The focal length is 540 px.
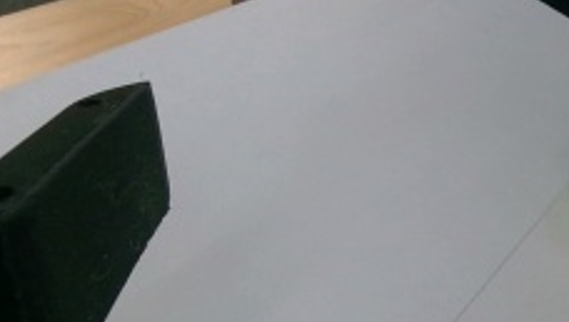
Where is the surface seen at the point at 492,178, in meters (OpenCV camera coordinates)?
(0.149, 0.013, 0.368)

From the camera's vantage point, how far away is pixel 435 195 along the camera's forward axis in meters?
0.352

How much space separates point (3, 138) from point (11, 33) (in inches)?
5.31

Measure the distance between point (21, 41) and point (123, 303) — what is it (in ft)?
0.827

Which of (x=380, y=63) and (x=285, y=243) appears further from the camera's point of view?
(x=380, y=63)

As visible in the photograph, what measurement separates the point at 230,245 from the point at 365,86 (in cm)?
17.8

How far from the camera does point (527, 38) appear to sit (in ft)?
1.650

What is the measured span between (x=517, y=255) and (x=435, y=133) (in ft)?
0.366

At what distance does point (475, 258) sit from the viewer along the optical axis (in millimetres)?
321

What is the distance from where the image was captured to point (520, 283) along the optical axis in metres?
0.312

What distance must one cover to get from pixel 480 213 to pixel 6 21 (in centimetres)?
38.6

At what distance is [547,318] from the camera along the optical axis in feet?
0.975

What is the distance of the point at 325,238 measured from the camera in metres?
0.322

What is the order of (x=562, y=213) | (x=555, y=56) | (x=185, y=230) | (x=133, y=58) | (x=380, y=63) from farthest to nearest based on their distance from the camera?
(x=555, y=56) → (x=380, y=63) → (x=133, y=58) → (x=562, y=213) → (x=185, y=230)

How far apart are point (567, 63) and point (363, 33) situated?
8.00 inches

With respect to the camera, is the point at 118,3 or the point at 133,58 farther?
the point at 118,3

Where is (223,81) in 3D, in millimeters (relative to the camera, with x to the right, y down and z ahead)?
(-42, -58, 405)

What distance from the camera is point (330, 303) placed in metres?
0.294

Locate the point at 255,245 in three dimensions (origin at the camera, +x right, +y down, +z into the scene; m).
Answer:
(-0.015, 0.048, 0.314)

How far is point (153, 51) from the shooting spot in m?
0.419

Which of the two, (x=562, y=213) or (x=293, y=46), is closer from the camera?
(x=562, y=213)

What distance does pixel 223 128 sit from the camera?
373mm

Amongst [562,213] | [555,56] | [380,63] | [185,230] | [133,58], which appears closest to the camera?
[185,230]
